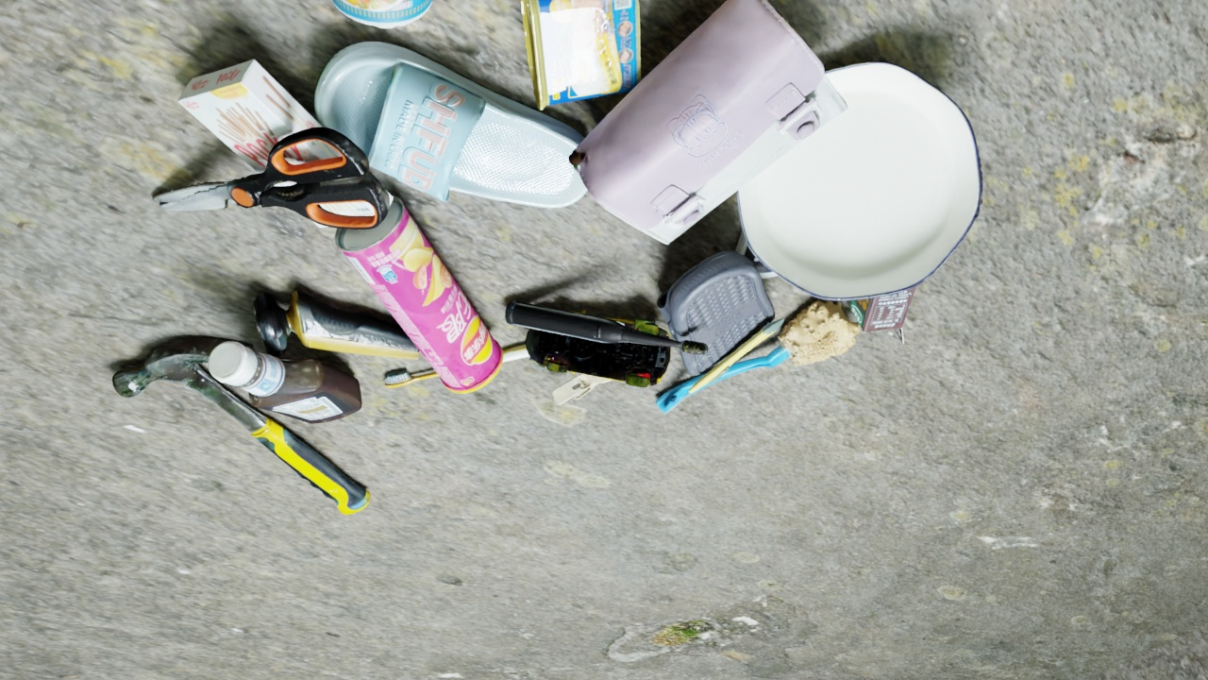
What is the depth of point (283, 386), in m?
0.812
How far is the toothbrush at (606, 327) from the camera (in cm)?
85.0
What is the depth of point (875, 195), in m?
0.747
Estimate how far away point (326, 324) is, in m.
0.821
